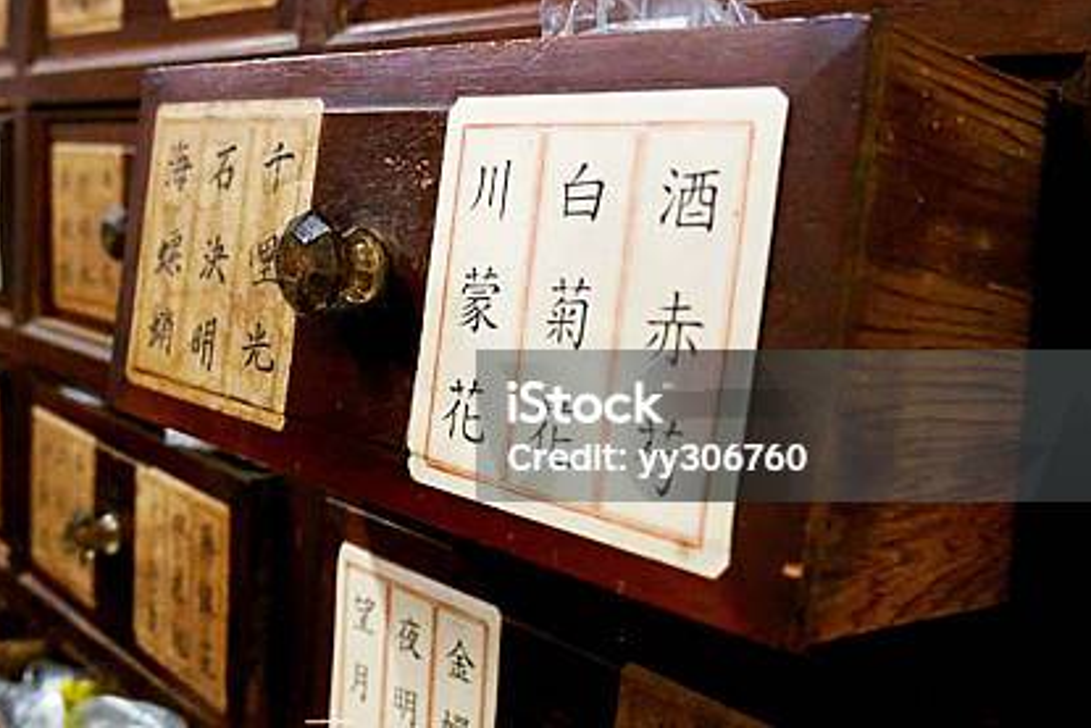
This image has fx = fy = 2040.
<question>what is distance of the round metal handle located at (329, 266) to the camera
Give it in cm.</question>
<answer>50.4 centimeters</answer>
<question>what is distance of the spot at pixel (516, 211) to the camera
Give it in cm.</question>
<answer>47.3 centimeters</answer>
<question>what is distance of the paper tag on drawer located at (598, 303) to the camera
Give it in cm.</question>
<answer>45.0 centimeters</answer>
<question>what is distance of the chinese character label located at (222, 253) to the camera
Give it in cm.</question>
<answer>56.4 centimeters</answer>
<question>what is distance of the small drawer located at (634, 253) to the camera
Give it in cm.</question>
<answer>44.5 centimeters</answer>
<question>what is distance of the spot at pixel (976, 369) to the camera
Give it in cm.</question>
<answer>46.2 centimeters</answer>
